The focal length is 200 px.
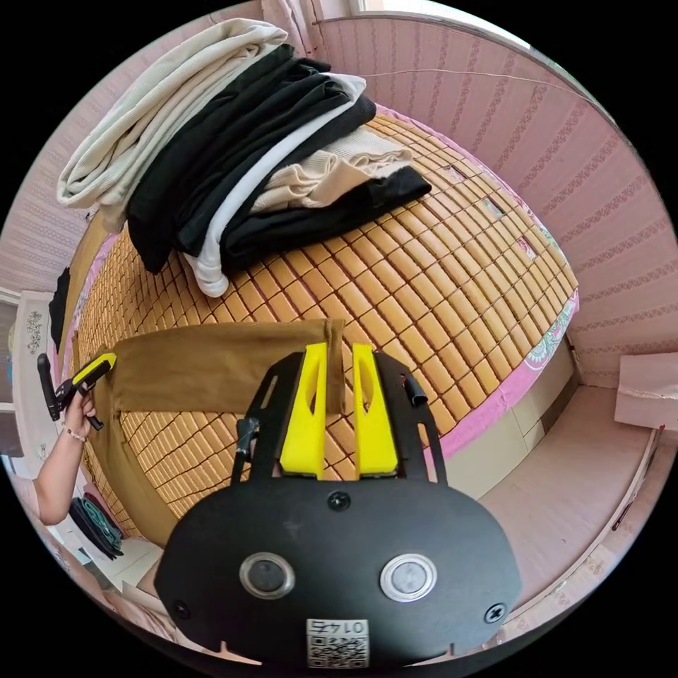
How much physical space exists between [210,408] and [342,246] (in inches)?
10.44

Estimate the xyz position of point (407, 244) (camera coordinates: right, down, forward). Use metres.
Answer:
(0.081, -0.121, 0.209)

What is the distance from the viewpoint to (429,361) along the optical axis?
198 millimetres

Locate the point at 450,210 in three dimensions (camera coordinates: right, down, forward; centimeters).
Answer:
(15.0, -18.5, 20.5)

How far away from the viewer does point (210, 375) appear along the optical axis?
8.87 inches

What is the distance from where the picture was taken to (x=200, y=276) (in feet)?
0.604

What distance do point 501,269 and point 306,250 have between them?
25.0 centimetres

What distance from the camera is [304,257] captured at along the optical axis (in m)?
0.220

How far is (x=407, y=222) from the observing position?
0.689 ft

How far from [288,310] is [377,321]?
9.9 cm

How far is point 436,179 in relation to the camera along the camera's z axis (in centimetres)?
20.9

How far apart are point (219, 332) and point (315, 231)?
0.538 ft

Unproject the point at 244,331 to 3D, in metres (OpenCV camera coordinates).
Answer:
(-0.110, -0.018, 0.215)

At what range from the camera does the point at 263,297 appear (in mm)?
222

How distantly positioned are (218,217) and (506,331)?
341 millimetres

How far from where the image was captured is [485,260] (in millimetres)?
198

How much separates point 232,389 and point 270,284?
0.444 feet

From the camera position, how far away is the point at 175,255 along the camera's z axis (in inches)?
9.94
